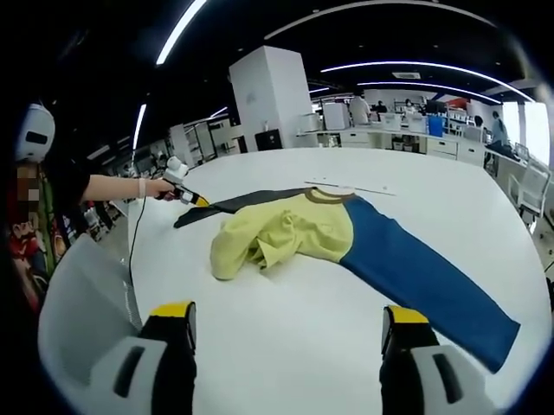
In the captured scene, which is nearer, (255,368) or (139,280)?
(255,368)

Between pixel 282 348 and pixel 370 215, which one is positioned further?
pixel 370 215

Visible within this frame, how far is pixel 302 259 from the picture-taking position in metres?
0.288

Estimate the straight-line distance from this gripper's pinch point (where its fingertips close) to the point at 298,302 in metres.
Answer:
0.104

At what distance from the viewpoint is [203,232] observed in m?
0.436

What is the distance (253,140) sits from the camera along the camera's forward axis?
313.3 centimetres

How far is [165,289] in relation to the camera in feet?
0.894

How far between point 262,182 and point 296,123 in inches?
105.97

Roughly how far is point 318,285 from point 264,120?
3.128 meters

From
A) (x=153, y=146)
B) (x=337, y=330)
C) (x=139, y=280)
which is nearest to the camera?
(x=337, y=330)

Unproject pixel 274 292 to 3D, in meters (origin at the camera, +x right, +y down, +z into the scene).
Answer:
(-0.016, 0.100, 0.240)

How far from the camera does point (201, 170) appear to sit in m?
1.405

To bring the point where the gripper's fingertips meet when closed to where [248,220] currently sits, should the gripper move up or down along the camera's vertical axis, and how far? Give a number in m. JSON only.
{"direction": "up", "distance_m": 0.057}

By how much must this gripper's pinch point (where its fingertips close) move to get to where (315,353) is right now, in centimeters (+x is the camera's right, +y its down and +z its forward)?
(1.9, 8.4, 2.6)

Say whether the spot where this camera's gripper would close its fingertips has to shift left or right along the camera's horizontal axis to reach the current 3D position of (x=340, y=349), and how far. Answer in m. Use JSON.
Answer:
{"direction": "right", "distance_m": 0.046}

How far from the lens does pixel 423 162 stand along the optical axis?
61.3 centimetres

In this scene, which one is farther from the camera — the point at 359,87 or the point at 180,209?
the point at 359,87

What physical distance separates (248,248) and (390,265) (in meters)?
0.226

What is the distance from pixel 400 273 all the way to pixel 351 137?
233.6 cm

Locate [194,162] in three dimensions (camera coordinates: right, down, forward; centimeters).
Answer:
(-311.7, -197.3, 540.1)

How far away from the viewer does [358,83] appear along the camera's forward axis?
186.71 inches

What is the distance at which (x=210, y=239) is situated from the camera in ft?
1.303

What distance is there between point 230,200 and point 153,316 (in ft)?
1.791

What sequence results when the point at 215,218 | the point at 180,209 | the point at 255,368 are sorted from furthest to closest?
1. the point at 180,209
2. the point at 215,218
3. the point at 255,368

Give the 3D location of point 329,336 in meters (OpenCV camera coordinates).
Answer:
(0.047, 0.127, 0.168)

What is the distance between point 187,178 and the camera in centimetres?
125.6

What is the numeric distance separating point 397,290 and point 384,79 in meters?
7.162
